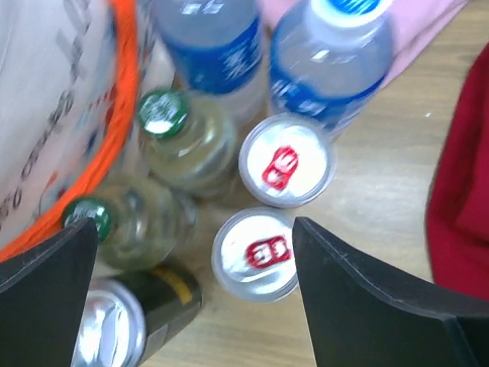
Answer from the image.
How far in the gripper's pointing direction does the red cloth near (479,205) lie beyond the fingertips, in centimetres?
The red cloth near (479,205) is 8.7 centimetres ahead.
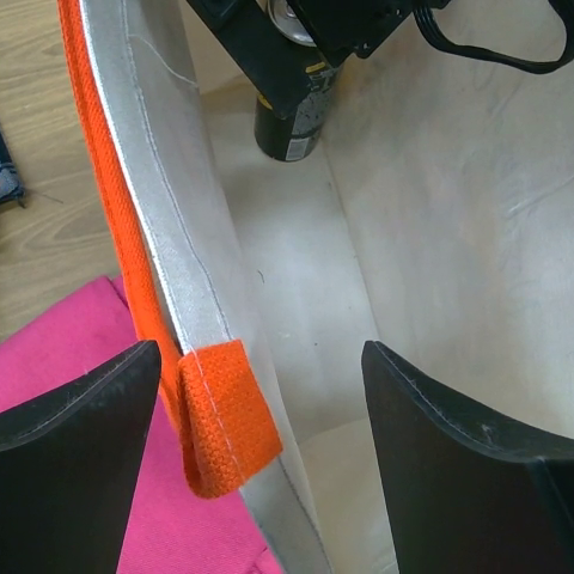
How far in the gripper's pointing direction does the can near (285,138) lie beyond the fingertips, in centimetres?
The can near (285,138) is 25.2 centimetres ahead.
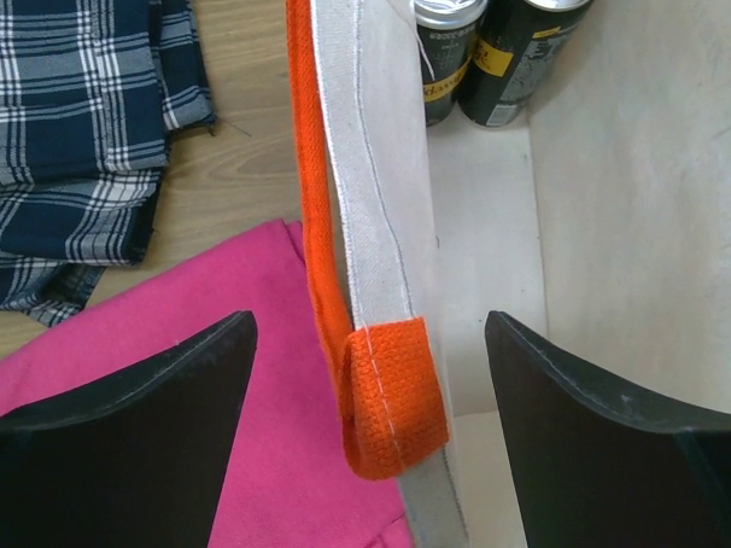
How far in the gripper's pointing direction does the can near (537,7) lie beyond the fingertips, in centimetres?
The can near (537,7) is 18.5 centimetres ahead.
